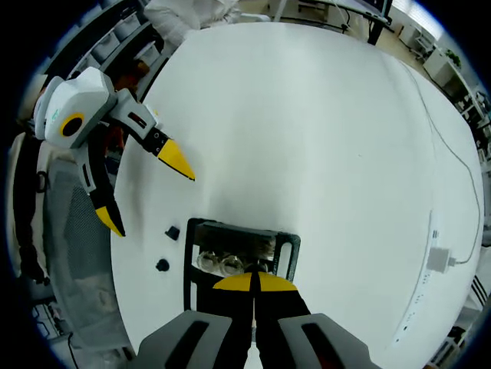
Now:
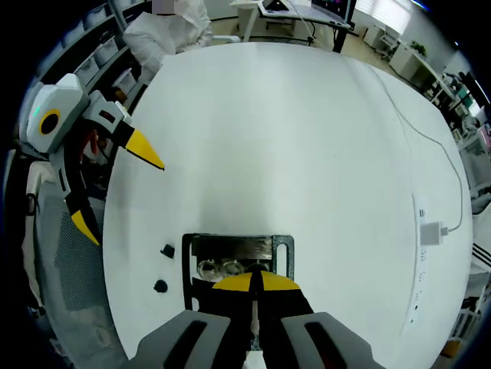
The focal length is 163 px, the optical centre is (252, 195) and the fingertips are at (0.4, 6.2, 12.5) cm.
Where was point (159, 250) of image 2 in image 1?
[164, 232]
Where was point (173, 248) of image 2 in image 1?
[178, 230]
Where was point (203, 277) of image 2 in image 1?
[202, 267]
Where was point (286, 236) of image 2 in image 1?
[293, 235]
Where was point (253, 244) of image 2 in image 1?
[257, 242]
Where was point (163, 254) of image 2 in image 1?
[168, 236]
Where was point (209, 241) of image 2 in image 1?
[210, 233]
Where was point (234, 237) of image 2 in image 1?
[239, 233]
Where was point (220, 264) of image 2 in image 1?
[221, 256]
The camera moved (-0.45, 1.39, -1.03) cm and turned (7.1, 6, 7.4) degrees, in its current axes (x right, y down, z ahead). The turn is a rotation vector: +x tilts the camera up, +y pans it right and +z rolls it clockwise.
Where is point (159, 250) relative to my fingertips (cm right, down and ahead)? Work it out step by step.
Match in image 1: (164, 232)
Lens distortion: too large to triangulate
Depth by eye ≈ 17.5 cm
Right of the camera ≈ -11.8 cm
Down from the camera ≈ 7.1 cm
Offset = (right, down, depth) − fingertips = (-11.8, 7.1, 17.5) − (0.4, 6.2, 12.5) = (-12.2, 0.9, 5.0) cm
If I closed now, would that point be between the fingertips? no
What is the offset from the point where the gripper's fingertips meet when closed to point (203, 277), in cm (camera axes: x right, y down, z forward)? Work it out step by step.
Match in image 1: (202, 267)
Lens distortion: large, but it mostly cancels out here
Corrected for the turn = (202, 267) rotated by (-7.1, -6, -7.4) degrees = (191, 304)
Shift in y = 304 − 277 = 27 px
Pixels from centre = 304 − 195 = 109 px
Depth = (focal length × move down − pixels from centre × move ahead) / shift = (163 × 1.39 − 109 × (-1.03)) / 27 = (226.57 − (-112.27)) / 27 = 338.84 / 27 = 12.5 cm
Right of the camera ≈ -4.3 cm
Down from the camera ≈ 7.1 cm
Offset = (right, down, depth) − fingertips = (-4.3, 7.1, 12.5) − (0.4, 6.2, 12.5) = (-4.7, 0.9, 0.0) cm
If I closed now, would that point be between the fingertips? maybe
